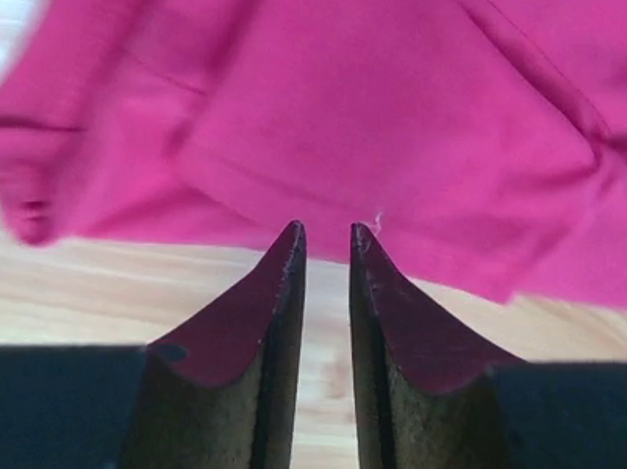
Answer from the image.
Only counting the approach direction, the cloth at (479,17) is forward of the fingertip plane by 11.5 centimetres.
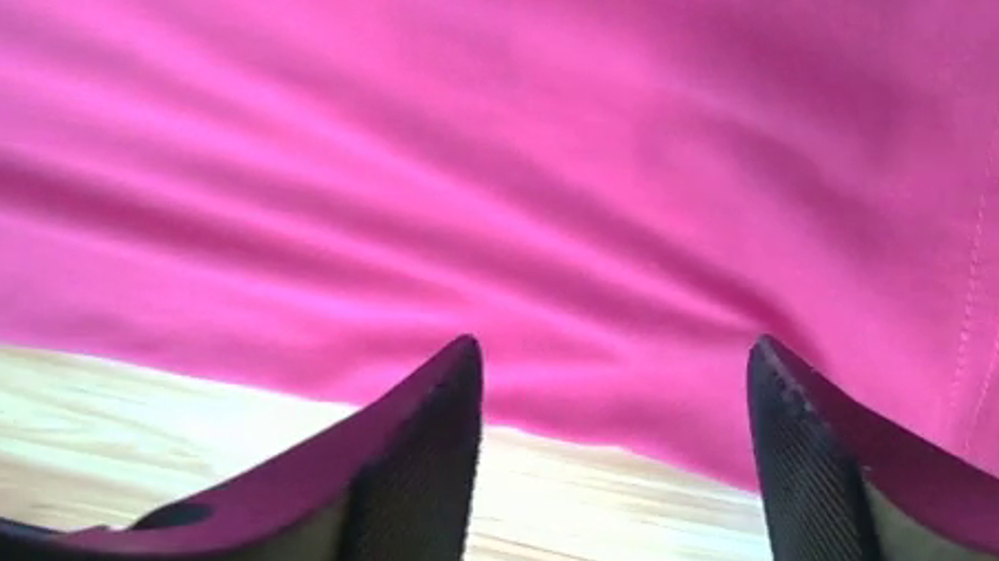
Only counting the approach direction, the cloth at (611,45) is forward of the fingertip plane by 6.2 centimetres.
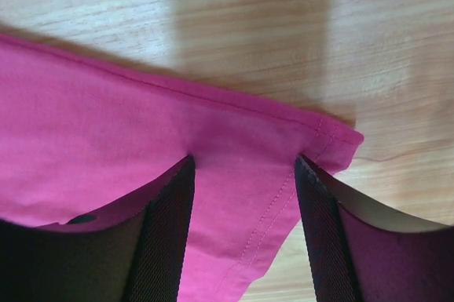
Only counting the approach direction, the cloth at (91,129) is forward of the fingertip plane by 0.5 centimetres.
